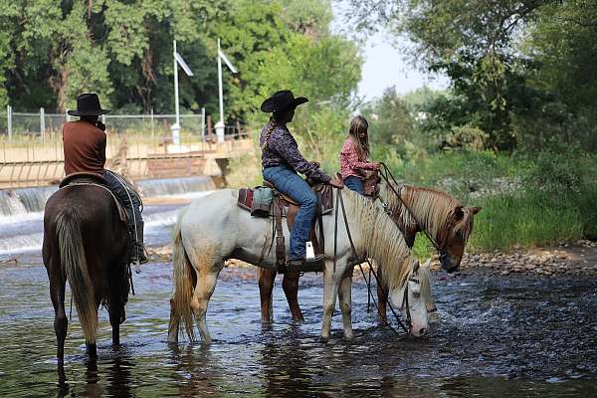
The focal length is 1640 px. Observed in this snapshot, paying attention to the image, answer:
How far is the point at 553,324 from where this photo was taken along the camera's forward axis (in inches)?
660

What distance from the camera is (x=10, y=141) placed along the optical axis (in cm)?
6226

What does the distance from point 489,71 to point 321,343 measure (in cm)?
1906

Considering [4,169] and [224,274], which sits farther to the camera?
[4,169]

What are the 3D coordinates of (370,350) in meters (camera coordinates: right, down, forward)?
(0.67, 1.42, 15.28)

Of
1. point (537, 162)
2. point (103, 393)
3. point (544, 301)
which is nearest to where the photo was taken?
point (103, 393)

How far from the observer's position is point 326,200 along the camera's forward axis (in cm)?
1611

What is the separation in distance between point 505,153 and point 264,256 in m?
34.4

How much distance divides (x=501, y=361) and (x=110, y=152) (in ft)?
175

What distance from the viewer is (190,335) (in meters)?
16.0

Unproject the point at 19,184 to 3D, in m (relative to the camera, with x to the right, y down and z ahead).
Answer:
(-9.52, -0.49, 55.88)

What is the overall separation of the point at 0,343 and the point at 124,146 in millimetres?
42280

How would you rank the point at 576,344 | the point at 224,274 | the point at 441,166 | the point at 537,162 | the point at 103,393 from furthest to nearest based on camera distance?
the point at 441,166
the point at 537,162
the point at 224,274
the point at 576,344
the point at 103,393

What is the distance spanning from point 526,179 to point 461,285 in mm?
10607

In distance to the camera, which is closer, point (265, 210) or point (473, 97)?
point (265, 210)

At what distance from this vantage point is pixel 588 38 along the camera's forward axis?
41.9m

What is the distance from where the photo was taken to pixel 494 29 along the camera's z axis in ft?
109

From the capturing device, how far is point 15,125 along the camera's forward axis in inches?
2648

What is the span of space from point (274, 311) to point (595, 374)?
714 cm

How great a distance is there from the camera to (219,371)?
13932 millimetres

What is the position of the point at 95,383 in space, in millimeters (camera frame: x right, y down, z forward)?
(-1636, 1484, 13173)

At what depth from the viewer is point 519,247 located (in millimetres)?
27349

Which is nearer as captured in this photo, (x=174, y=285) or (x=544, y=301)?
(x=174, y=285)
